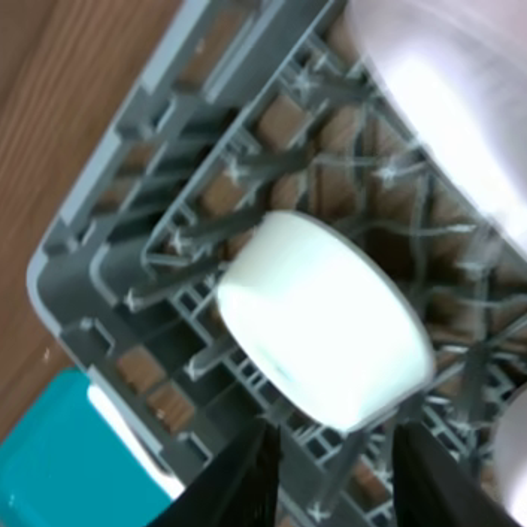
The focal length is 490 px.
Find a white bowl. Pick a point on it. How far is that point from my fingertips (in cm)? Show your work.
Where the fingertips would meet: pixel (332, 444), depth ≈ 9.5 cm
White bowl: pixel (323, 321), depth ≈ 23.0 cm
Ahead = object depth − fingertip depth = 23.0 − 9.5 = 13.5 cm
Right of the fingertips ≈ -0.5 cm
Down from the fingertips ≈ -0.9 cm
Distance = √(ahead² + right² + down²) = √(13.5² + (-0.5)² + (-0.9)²) = 13.5 cm
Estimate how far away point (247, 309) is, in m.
0.24
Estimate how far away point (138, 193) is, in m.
0.29
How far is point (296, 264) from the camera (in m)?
0.23
